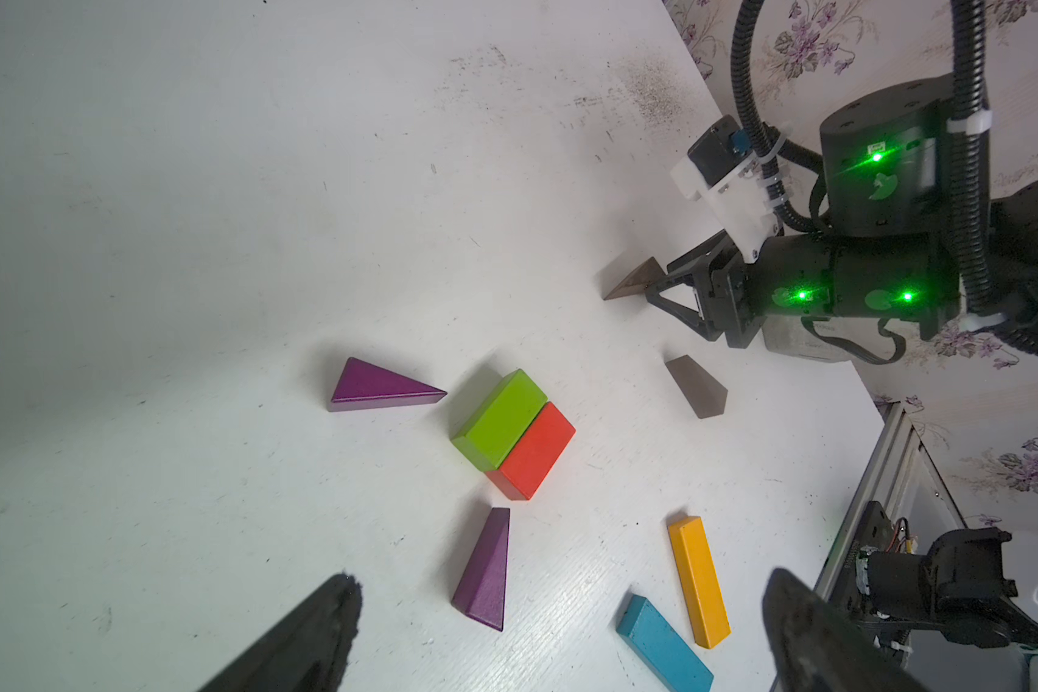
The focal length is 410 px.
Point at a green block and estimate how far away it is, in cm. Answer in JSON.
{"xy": [486, 437], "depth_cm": 26.1}
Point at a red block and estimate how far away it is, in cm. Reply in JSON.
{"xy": [531, 460], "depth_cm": 27.2}
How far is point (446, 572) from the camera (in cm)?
25.5
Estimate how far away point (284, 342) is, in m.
0.241
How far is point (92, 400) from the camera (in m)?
0.194
